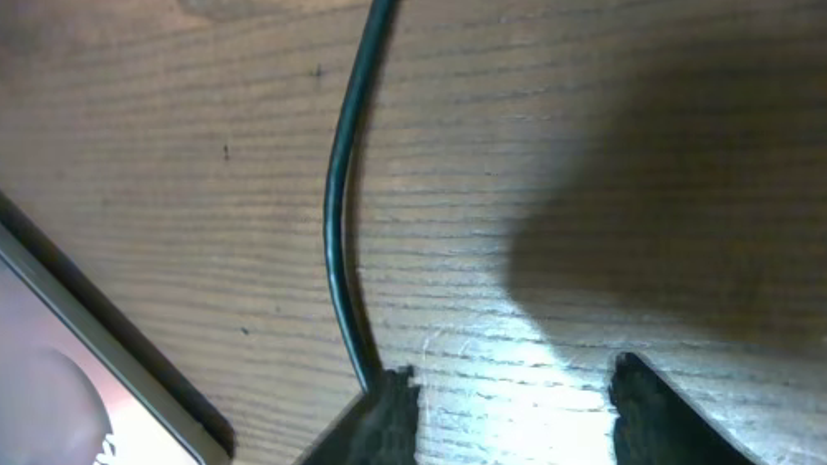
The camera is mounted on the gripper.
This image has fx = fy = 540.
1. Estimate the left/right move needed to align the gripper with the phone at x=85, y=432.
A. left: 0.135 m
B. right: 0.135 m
A.
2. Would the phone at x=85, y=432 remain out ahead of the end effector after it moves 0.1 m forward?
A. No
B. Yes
A.
